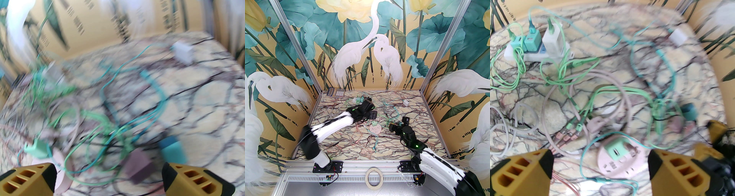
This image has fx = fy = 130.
Determine whether the plug @ (616, 150) or the white power strip @ (539, 52) is closer to the gripper's fingertip.

The closer one is the plug.

How far is it, along the gripper's heading, from the fingertips to the socket @ (624, 164), in millimetres?

Looks like 74 mm.

Is the socket @ (624, 164) on the gripper's right or left side?

For the socket @ (624, 164), it's right.

